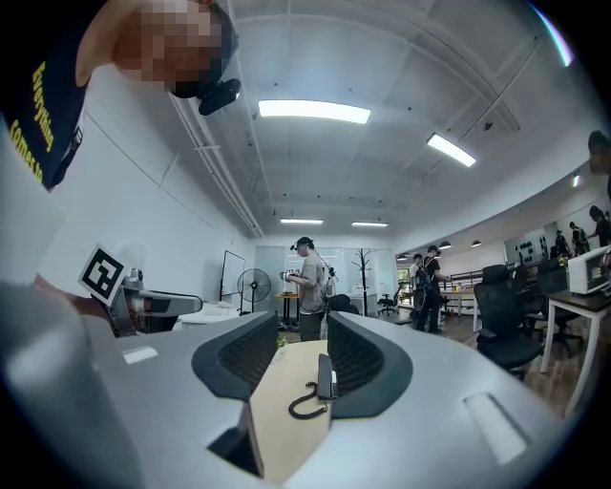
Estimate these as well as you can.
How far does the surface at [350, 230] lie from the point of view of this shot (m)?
It's about 5.423 m away.

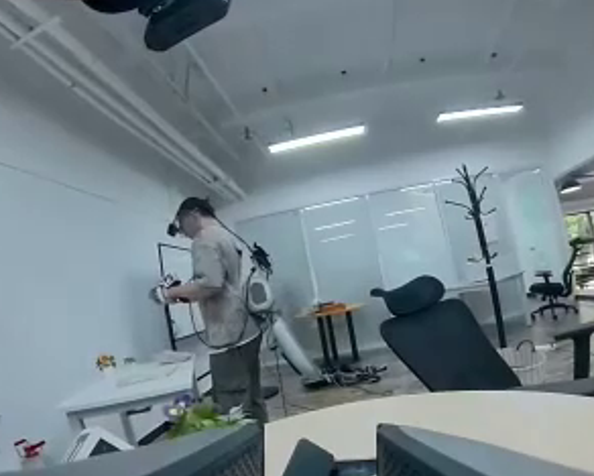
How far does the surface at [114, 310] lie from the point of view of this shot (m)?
It's about 2.358 m away.

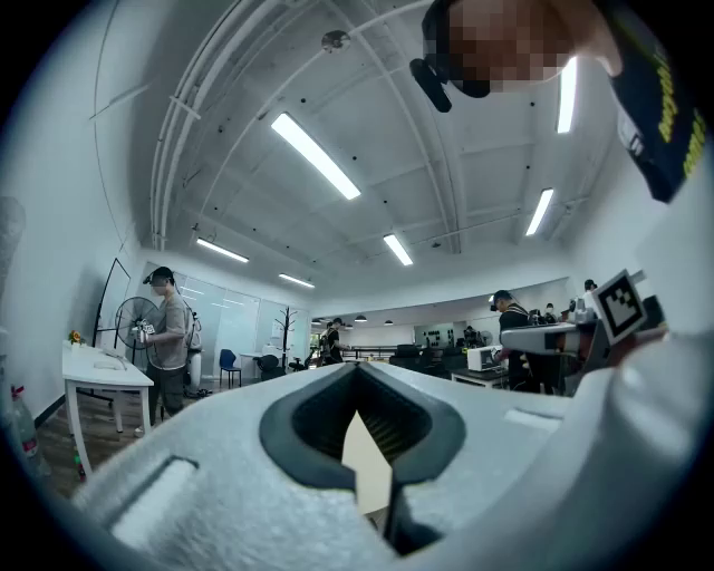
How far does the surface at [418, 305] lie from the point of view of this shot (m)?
It's about 4.408 m away.

